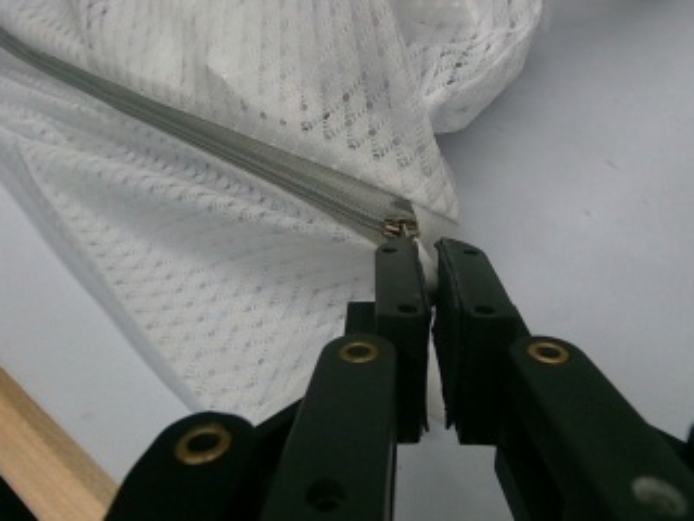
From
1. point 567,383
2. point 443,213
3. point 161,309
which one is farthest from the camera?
point 161,309

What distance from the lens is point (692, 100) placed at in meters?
0.18

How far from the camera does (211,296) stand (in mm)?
161

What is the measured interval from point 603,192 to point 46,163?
0.22m

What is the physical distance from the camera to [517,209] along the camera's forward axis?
0.538 ft

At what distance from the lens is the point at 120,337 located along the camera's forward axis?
16.6 centimetres

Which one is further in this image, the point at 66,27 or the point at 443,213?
the point at 66,27

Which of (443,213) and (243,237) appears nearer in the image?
(443,213)

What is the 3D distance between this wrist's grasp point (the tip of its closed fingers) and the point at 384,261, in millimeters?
18

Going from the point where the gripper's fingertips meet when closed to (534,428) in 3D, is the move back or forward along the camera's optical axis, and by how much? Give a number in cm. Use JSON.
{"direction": "back", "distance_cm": 5.1}

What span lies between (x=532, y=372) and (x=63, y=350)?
16.0 centimetres

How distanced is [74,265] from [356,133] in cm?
12.2

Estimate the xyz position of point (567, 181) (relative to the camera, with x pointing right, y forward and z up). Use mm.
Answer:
(81, 167, 29)

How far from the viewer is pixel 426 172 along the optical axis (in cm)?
13.2

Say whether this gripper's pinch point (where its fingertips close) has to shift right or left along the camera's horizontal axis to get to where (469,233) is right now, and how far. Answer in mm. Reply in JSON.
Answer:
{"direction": "right", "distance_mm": 25}

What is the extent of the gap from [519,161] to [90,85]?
17.7 centimetres

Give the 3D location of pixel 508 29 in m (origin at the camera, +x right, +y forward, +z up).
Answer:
(0.057, 0.160, 0.081)

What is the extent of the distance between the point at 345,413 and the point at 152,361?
118 mm

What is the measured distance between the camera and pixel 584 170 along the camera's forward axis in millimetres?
169

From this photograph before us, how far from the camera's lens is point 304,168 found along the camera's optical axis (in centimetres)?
15.2

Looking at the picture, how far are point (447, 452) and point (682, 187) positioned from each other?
124 mm

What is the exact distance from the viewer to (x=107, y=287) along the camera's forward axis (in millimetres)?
175

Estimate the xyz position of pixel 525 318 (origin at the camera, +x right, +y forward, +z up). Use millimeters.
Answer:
(55, 141, -18)

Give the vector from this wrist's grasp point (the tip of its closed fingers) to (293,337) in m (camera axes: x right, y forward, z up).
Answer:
(-0.034, 0.030, -0.014)

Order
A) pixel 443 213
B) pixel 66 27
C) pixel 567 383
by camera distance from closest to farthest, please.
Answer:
pixel 567 383 → pixel 443 213 → pixel 66 27

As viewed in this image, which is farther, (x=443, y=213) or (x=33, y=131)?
(x=33, y=131)

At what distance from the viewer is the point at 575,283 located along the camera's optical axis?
0.475 ft
